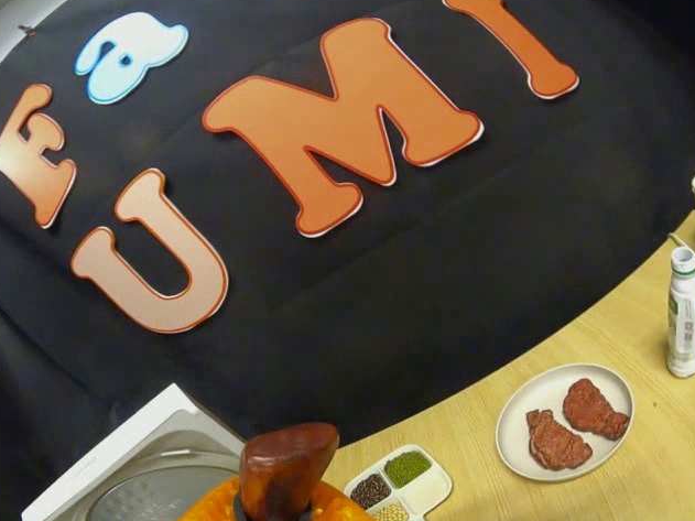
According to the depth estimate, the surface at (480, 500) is 350 millimetres from the camera.
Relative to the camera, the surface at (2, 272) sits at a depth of 547 millimetres.
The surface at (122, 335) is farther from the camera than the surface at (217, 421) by 416 millimetres.
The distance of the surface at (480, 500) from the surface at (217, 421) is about 396 millimetres.
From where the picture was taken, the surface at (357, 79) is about 505 millimetres away.
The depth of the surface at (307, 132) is 528 millimetres.
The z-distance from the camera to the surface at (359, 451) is 589 millimetres.
